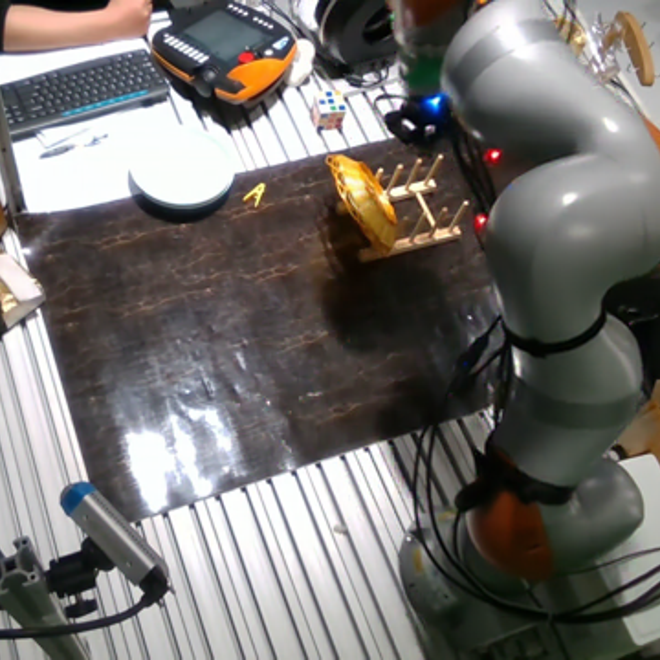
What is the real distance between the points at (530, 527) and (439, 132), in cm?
61.4
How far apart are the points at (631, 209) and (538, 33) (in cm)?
22.3
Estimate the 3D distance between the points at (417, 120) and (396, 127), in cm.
3.1
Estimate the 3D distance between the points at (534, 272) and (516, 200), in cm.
7.2
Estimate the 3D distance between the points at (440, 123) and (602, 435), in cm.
55.8
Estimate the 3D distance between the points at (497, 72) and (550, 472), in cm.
43.0
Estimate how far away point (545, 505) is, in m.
0.920
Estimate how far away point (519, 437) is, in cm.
92.7
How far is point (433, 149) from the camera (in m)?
1.301
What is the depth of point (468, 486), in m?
0.995
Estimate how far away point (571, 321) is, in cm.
81.4
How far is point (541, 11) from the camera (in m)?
0.888
